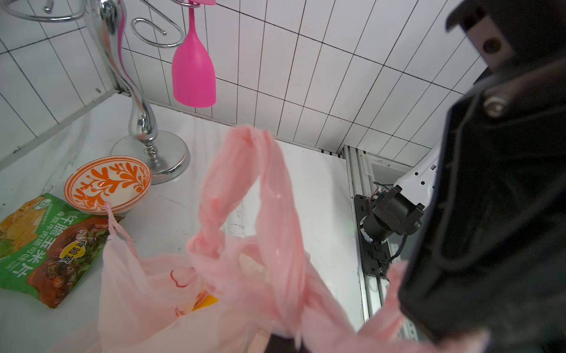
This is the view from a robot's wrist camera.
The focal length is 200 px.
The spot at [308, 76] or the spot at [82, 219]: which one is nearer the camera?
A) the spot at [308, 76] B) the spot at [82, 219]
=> B
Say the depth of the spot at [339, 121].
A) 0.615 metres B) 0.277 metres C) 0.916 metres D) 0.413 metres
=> A
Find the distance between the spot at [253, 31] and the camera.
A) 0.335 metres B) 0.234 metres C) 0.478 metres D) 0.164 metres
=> C
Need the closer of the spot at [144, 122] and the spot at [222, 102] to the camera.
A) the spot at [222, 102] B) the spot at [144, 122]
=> B
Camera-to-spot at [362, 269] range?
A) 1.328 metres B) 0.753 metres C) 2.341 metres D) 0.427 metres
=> D
